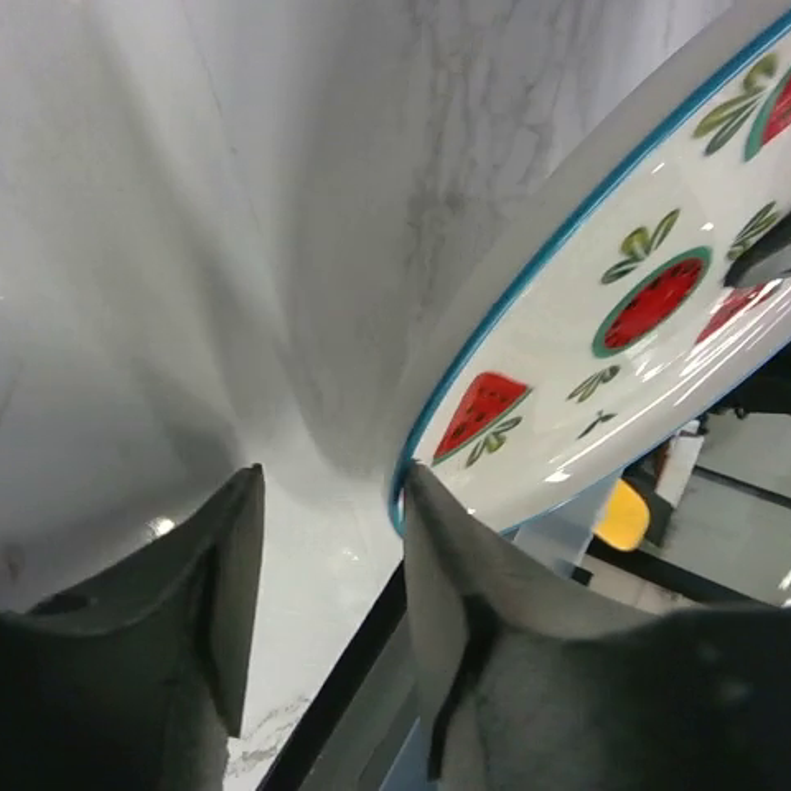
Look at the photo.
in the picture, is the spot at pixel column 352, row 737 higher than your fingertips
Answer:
Nope.
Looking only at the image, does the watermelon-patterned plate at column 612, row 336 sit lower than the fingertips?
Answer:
Nope.
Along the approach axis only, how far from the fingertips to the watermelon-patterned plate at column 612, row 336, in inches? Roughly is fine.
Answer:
2 in.
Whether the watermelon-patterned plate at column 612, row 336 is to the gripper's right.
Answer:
Yep.
